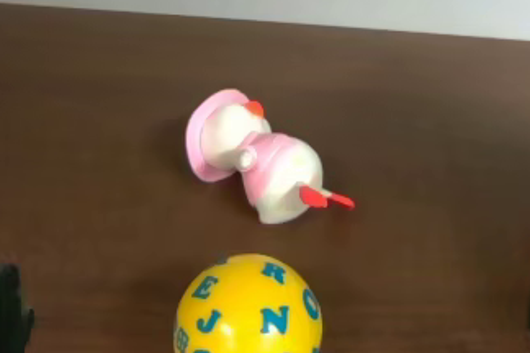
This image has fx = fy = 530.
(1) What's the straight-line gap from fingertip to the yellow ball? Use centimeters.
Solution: Distance from the fingertips to the yellow ball: 14.1cm.
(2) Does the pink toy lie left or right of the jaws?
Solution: To line up with the pink toy, the gripper must shift left.
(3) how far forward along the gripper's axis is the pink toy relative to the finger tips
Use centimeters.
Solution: The along-axis distance from the fingertips to the pink toy works out to 23.1cm.
